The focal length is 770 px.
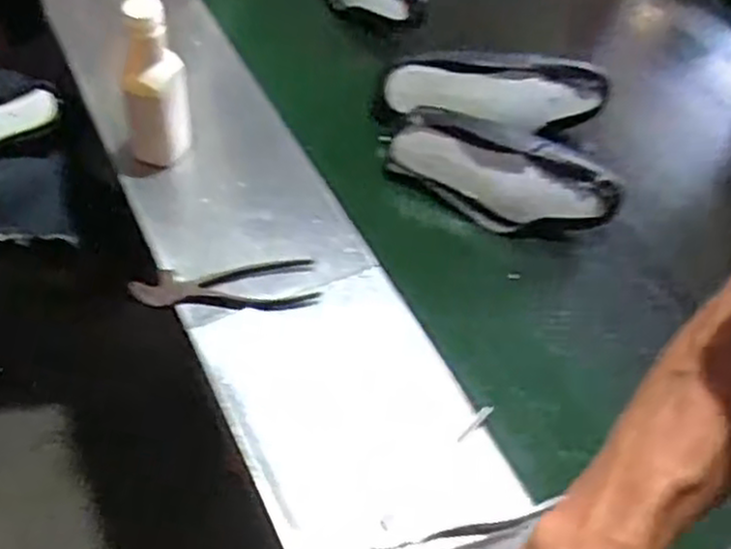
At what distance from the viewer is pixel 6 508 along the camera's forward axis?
1.377 metres

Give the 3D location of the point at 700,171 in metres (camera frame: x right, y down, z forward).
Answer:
(0.455, -0.142, 1.179)

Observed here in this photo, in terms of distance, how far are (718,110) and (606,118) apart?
179mm

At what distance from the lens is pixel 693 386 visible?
448 mm

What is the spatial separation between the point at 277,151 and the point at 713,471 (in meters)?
0.668

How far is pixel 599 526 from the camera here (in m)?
0.425

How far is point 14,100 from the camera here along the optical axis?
108.3 centimetres

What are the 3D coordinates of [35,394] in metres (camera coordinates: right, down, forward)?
(-0.600, 0.218, 1.316)

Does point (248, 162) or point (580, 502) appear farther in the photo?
point (248, 162)

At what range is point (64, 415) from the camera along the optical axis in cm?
137.1

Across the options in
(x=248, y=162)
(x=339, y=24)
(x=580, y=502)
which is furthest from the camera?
(x=339, y=24)

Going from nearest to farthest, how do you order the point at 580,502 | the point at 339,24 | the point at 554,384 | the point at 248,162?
the point at 580,502
the point at 554,384
the point at 248,162
the point at 339,24

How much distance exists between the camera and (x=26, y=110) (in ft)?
3.568

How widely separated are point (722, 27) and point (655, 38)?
0.110 m

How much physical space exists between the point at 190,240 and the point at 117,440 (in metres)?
0.732

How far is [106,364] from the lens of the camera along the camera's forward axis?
1322 millimetres

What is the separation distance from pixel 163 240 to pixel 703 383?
57.0cm

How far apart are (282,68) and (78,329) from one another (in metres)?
0.563

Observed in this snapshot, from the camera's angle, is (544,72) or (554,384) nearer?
(554,384)

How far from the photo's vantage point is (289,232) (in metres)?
0.885

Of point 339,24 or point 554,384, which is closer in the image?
point 554,384

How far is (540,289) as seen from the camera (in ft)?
3.143

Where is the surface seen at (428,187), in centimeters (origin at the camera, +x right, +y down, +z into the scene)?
(7.1, -10.7, 98.3)
